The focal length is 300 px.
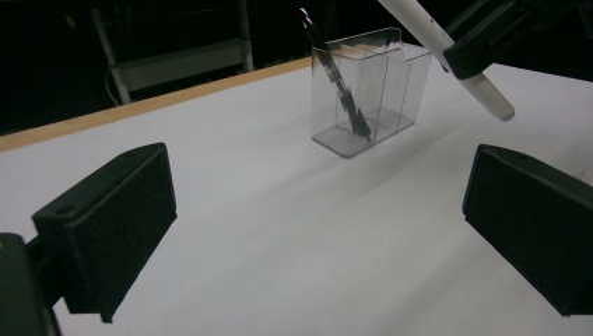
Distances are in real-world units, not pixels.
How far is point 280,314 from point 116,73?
5.555 feet

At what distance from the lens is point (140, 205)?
71 mm

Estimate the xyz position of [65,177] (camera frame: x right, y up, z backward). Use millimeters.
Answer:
(-232, -9, -301)

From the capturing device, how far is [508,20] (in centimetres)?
16.3

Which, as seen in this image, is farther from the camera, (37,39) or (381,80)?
(37,39)

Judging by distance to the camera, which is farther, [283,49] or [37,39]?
[283,49]

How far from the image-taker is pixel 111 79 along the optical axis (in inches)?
62.22

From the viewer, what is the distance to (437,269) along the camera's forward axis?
20.6 cm

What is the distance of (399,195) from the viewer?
0.268 meters

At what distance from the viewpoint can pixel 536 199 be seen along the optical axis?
6.5 cm

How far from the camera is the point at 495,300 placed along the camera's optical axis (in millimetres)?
187

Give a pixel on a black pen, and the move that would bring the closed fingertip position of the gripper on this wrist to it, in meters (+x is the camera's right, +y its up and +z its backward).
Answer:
(336, 77), offset (0.027, 0.086, -0.169)

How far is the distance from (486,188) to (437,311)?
0.139m

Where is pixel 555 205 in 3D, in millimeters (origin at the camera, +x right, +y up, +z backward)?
(52, -7, -61)

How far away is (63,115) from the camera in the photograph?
1581 mm

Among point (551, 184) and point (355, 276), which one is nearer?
point (551, 184)

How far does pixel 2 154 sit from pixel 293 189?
33.2 cm

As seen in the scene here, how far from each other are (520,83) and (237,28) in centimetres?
207.8
